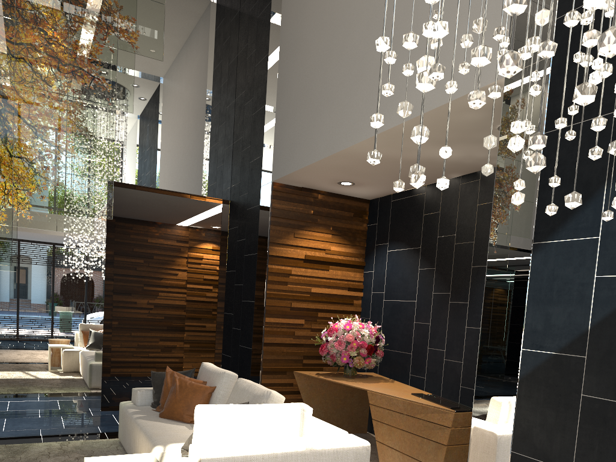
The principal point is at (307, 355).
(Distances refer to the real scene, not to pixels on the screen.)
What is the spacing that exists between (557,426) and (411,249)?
338 centimetres

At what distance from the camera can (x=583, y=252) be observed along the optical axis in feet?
8.10

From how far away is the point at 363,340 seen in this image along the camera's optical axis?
5.52 meters

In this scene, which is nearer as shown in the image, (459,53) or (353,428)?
(459,53)

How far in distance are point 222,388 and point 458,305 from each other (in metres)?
2.37

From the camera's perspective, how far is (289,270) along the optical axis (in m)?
5.89

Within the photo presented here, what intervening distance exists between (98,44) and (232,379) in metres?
3.68

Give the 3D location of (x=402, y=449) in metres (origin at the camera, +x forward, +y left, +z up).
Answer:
(4.37, -0.80, -0.79)

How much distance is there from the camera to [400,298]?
5737mm

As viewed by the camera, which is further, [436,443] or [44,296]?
[44,296]

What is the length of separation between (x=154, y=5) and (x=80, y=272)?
2968 mm

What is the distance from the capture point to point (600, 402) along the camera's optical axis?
2.38m

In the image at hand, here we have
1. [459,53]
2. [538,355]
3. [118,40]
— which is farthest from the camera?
[118,40]

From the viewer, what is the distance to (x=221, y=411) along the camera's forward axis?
2854mm

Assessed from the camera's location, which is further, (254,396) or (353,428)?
(353,428)

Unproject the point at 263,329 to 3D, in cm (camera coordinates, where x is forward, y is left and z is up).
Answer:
(586, 51, 29)

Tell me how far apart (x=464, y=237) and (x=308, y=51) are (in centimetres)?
233

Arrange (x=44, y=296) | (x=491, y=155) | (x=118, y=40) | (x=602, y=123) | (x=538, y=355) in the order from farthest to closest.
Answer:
(x=44, y=296)
(x=118, y=40)
(x=491, y=155)
(x=538, y=355)
(x=602, y=123)

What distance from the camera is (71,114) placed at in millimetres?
5119

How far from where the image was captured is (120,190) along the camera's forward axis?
6.76 metres

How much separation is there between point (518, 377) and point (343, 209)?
390 cm

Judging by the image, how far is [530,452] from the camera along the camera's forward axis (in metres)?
2.71

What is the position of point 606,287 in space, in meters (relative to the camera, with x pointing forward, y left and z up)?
(2.36, -1.36, 0.31)
